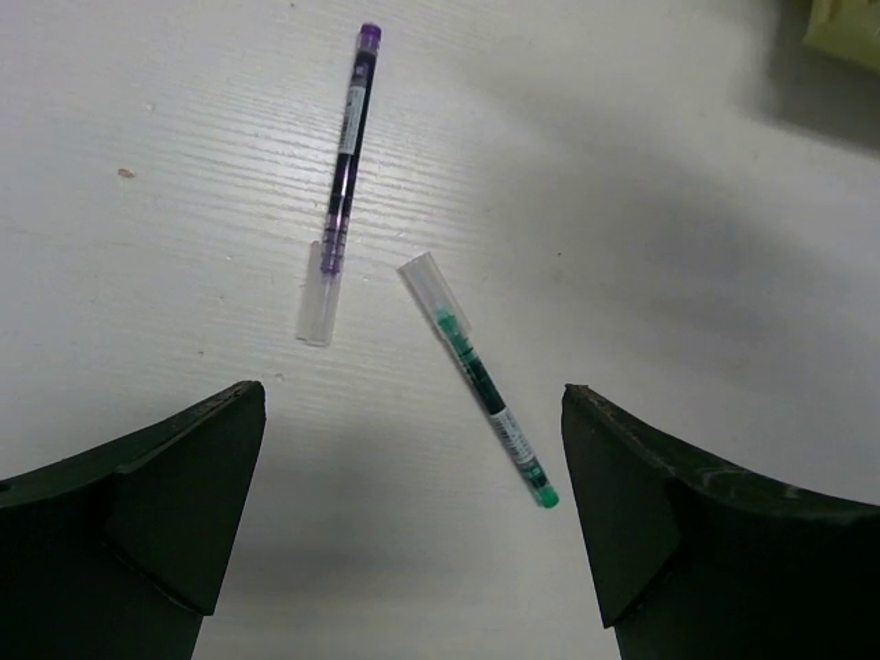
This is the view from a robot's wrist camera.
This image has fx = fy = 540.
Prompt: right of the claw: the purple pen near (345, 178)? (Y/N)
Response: N.

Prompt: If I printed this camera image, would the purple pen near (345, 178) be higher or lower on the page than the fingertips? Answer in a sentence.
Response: The purple pen near (345, 178) is higher in the camera image.

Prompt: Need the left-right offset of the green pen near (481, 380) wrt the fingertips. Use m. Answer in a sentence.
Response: That's 0.030 m to the right.

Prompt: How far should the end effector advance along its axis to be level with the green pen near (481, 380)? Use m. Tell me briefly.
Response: 0.064 m forward.

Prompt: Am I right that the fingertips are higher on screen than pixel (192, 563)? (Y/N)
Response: Y.

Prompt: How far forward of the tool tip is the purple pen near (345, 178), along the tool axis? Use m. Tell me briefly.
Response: Estimated 0.120 m.

